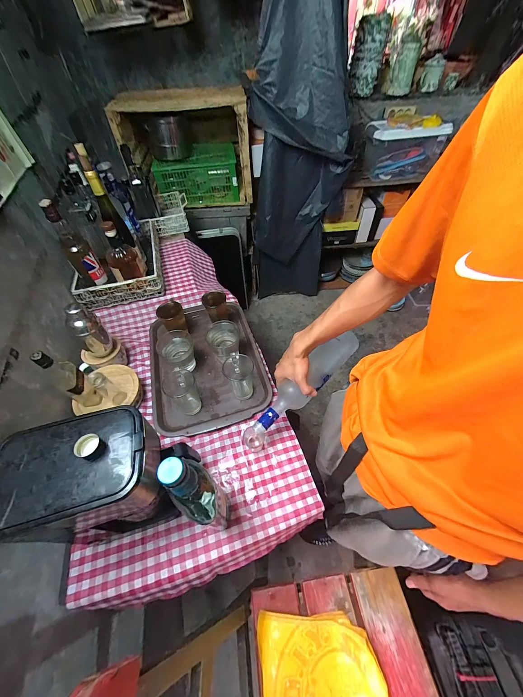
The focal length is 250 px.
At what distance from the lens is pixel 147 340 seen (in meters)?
0.792

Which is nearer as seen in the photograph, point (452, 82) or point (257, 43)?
point (257, 43)

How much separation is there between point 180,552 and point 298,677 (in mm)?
367

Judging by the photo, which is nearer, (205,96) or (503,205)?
(503,205)

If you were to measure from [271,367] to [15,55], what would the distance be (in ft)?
5.146

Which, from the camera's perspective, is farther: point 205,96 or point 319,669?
point 205,96

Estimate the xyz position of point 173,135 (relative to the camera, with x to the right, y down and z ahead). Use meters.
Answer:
(-0.404, -0.980, 1.169)

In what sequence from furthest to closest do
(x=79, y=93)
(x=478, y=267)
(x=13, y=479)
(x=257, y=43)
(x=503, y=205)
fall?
(x=79, y=93)
(x=257, y=43)
(x=13, y=479)
(x=478, y=267)
(x=503, y=205)

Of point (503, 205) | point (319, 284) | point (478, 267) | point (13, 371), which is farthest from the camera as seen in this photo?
point (319, 284)

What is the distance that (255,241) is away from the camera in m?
1.453

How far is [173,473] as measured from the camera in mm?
293

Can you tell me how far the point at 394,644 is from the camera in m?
0.563

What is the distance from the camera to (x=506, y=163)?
196 millimetres

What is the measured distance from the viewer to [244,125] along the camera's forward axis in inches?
41.33

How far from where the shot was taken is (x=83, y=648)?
44.9 cm

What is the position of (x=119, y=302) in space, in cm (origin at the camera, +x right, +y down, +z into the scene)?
(-45.6, -14.9, 81.6)

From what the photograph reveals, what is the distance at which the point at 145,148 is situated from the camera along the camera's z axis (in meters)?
1.216

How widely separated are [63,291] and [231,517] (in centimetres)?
74.7

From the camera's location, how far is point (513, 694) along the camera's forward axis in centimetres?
47.9

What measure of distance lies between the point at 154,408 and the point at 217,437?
186 millimetres

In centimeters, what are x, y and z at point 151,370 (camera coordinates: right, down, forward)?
(-31.5, 6.3, 72.9)

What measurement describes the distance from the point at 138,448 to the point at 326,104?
4.532 ft

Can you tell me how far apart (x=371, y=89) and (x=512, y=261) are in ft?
5.317
